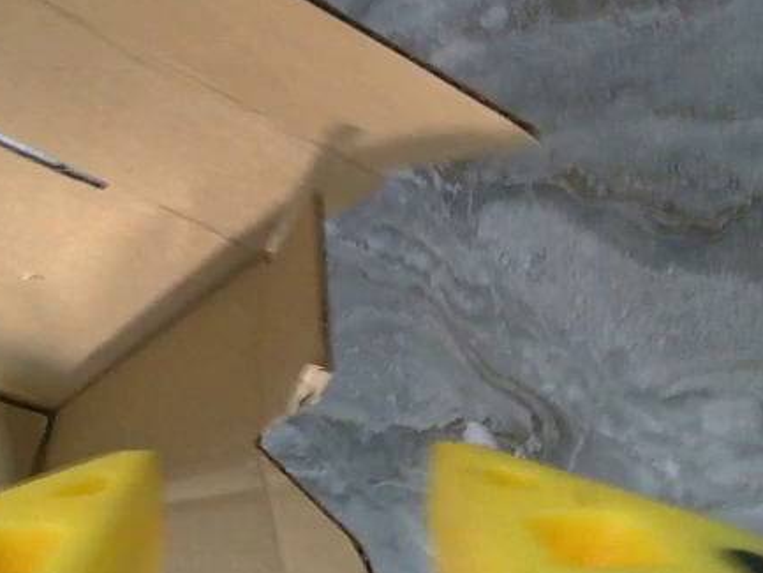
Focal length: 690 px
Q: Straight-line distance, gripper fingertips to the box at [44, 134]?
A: 10.5 cm
